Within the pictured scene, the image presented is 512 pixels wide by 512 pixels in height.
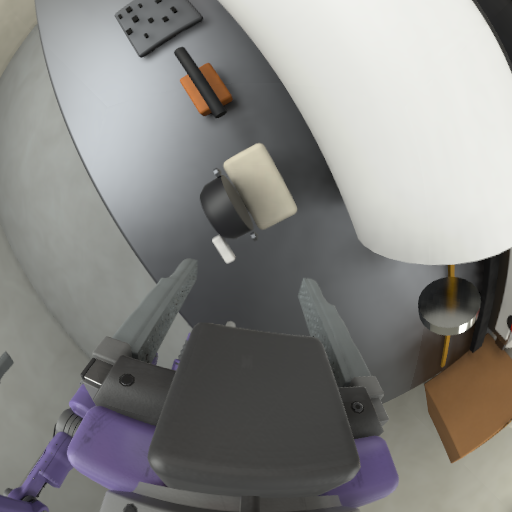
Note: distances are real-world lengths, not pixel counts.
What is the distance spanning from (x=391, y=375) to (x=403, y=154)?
63.0 centimetres

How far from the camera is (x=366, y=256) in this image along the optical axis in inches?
13.62

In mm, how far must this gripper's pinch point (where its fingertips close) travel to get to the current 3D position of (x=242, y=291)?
214

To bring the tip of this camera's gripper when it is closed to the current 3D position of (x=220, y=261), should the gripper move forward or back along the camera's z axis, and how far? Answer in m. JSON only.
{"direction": "forward", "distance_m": 0.188}

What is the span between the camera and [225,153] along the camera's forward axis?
290mm

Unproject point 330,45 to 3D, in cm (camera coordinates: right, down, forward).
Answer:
(4.8, -13.5, 8.9)

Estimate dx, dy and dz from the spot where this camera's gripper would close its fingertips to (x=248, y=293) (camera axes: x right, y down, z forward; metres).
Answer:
(-0.008, 0.047, 0.210)

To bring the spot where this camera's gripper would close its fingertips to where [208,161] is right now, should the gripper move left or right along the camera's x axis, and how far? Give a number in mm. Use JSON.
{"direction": "left", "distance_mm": 64}

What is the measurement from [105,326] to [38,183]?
1.279 metres

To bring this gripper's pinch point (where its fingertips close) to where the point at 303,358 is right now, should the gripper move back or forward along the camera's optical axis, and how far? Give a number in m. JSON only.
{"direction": "back", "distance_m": 0.126}

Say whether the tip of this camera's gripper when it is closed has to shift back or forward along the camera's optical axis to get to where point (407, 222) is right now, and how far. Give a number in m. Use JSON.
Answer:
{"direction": "back", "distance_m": 0.033}

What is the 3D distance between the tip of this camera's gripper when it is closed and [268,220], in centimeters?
7.3

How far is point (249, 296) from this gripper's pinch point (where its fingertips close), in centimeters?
21.9

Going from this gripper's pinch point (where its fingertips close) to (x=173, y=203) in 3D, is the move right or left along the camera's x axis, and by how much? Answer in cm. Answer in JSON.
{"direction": "left", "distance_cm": 12.3}

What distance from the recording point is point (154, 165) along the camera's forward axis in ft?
0.969

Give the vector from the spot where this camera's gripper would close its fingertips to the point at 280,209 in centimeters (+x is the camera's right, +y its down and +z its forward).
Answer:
(2.9, -6.3, 4.3)

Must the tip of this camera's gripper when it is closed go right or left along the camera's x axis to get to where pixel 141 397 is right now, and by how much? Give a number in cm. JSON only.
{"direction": "left", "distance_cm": 2.5}

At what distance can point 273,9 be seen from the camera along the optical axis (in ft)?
0.289

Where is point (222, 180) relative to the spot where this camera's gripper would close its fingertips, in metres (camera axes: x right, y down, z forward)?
(-0.022, -0.079, 0.003)

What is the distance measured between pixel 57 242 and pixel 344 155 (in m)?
1.886
